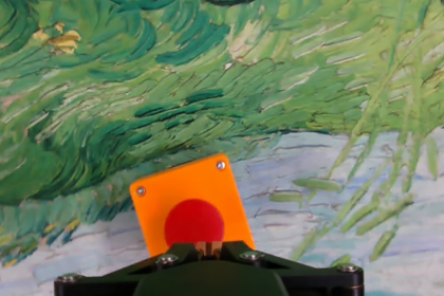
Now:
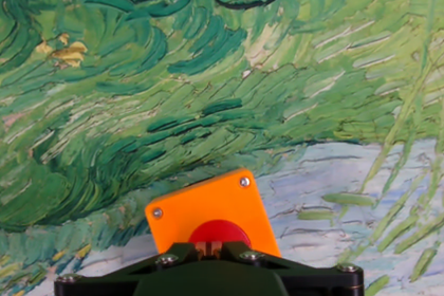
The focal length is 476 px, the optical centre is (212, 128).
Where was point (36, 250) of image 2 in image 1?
[29, 222]
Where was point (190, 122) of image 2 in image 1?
[175, 109]
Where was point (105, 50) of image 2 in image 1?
[97, 39]
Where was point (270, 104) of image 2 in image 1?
[248, 94]
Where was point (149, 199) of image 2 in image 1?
[134, 178]
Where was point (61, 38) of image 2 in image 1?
[57, 26]
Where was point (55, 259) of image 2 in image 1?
[46, 231]
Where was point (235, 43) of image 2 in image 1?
[218, 38]
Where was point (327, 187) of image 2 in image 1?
[297, 173]
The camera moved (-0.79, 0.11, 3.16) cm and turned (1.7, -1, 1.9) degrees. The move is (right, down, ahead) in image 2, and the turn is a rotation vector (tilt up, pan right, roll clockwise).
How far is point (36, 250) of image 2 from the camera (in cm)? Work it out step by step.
Same point in image 1: (29, 222)
Lens distortion: small
With the camera's turn undone = (29, 222) rotated by (-1.7, 1, -1.9) degrees = (41, 242)
Disparity in y = 242 - 250 = -8 px, too small to triangulate
Estimated depth ~ 36.4 cm
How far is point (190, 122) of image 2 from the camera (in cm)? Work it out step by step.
Same point in image 1: (175, 109)
Lens distortion: small
With the camera's turn undone = (175, 109) rotated by (-1.7, 1, -1.9) degrees = (183, 124)
Disparity in x = 183 - 190 = -7 px, too small to triangulate
Estimated depth ~ 36.7 cm
